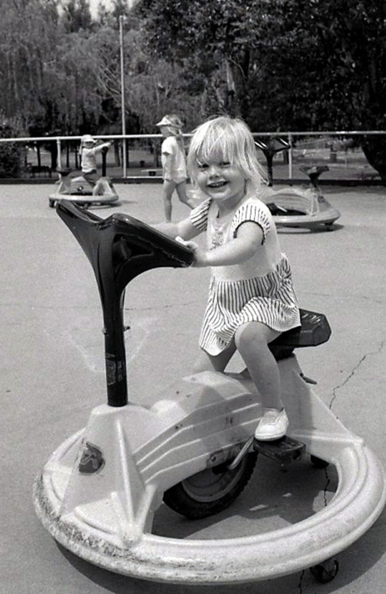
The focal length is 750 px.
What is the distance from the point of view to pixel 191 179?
2.81m

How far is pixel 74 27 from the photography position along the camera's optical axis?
47906 mm

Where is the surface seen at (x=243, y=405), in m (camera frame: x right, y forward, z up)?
(0.18, 2.78, -0.40)

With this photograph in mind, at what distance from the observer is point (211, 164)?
267 centimetres

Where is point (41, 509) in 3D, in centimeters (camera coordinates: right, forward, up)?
(-50, 251, -71)

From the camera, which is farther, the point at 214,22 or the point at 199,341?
the point at 214,22

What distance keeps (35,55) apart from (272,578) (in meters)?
25.6

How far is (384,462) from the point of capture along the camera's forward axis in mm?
3191

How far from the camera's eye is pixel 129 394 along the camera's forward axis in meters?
3.96

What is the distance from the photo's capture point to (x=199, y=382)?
8.95 ft

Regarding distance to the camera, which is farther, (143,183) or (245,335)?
(143,183)

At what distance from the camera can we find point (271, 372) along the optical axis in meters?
2.67

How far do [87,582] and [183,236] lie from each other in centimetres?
128

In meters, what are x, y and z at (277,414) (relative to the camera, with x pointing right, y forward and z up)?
(0.30, 2.71, -0.42)

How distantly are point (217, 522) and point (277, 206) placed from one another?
7236 mm

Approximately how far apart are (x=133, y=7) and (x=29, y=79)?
932 cm

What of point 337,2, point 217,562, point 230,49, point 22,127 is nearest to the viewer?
point 217,562

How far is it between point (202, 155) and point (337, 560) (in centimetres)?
145

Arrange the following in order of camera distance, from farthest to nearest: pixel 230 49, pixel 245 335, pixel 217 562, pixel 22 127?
pixel 22 127 → pixel 230 49 → pixel 245 335 → pixel 217 562

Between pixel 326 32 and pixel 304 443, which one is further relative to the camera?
pixel 326 32

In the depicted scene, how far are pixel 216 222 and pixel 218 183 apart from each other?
0.18 metres

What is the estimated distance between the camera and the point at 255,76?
797 inches

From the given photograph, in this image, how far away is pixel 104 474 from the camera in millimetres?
2441
